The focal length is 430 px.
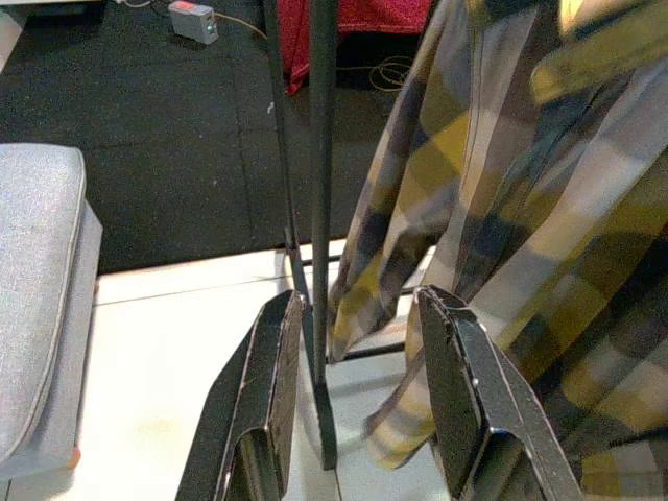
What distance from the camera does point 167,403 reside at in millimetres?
785

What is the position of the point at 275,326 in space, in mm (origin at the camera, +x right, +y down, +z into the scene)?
(-14, 15, 88)

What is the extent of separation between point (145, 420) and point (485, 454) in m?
0.833

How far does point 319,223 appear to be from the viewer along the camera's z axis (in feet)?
1.252

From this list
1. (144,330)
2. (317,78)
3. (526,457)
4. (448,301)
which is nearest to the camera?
(526,457)

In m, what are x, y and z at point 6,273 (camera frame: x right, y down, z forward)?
(-0.447, 0.027, 0.568)

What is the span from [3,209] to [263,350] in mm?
742

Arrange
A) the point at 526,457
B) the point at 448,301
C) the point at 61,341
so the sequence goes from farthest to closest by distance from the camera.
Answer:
the point at 61,341, the point at 448,301, the point at 526,457

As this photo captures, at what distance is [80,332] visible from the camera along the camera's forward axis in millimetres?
702

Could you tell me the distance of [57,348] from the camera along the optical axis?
0.594 m

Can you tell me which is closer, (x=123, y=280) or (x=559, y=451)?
(x=559, y=451)

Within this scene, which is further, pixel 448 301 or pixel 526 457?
pixel 448 301

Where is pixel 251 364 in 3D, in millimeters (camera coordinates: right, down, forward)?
(-17, 20, 79)

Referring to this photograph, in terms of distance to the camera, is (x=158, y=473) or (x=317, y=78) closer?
(x=317, y=78)

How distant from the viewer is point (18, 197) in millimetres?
651

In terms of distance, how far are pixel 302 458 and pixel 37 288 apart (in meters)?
0.496

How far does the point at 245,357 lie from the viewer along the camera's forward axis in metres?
0.081

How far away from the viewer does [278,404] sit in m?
0.075

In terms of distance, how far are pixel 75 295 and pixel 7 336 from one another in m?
0.185

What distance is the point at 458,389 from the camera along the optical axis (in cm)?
7.9

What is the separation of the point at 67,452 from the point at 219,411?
71.3 centimetres

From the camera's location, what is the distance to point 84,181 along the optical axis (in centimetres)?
74.3

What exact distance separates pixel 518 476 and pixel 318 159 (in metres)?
0.288
